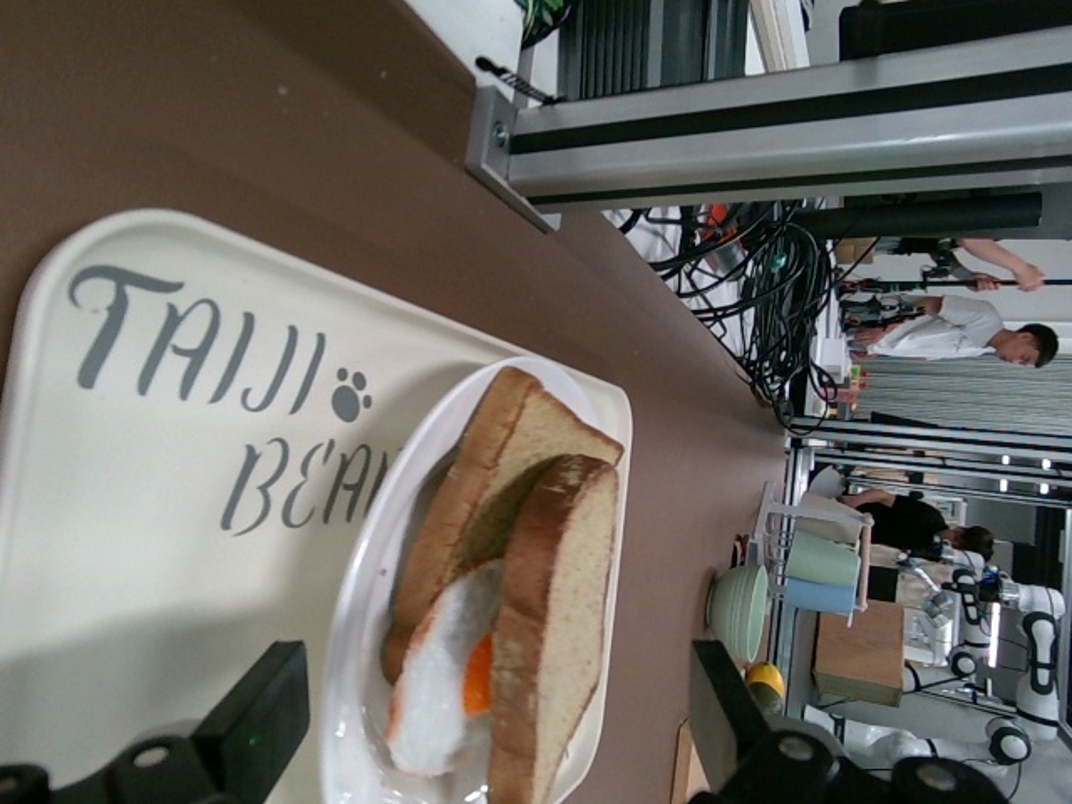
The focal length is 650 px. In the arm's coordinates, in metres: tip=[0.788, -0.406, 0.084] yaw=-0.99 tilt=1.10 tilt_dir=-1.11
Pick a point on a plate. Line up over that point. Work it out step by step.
Plate: at (359, 771)
Where the gripper would land: (259, 585)
Offset right in the picture ≈ 0.026 m
Offset up in the picture ≈ -0.084 m
Picture right, in the arm's axes = (cos(yaw), sin(yaw)) = (cos(-0.99), sin(-0.99)) = (0.549, -0.836)
Picture up, in the arm's axes = (-sin(yaw), cos(yaw)) = (0.836, 0.549)
Move = offset right * picture right + offset up * picture up = 0.026 * (0.549, -0.836) + (-0.084) * (0.836, 0.549) = (-0.056, -0.068) m
New position = tip + move = (0.788, -0.406) + (-0.056, -0.068) = (0.732, -0.474) m
Length of the move = sqrt((-0.056)^2 + (-0.068)^2) = 0.088 m
Lined up already (within 0.02 m)? 0.088 >= 0.02, so no
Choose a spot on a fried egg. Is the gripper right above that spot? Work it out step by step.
Fried egg: at (444, 682)
Where the gripper would land: (259, 585)
Offset right in the picture ≈ 0.056 m
Offset up in the picture ≈ -0.059 m
Picture right, in the arm's axes = (cos(yaw), sin(yaw)) = (cos(-0.99), sin(-0.99)) = (0.549, -0.836)
Picture up, in the arm's axes = (-sin(yaw), cos(yaw)) = (0.836, 0.549)
Move = offset right * picture right + offset up * picture up = 0.056 * (0.549, -0.836) + (-0.059) * (0.836, 0.549) = (-0.019, -0.079) m
New position = tip + move = (0.788, -0.406) + (-0.019, -0.079) = (0.769, -0.485) m
Length of the move = sqrt((-0.019)^2 + (-0.079)^2) = 0.081 m
Lined up (within 0.02 m)? 0.081 >= 0.02, so no
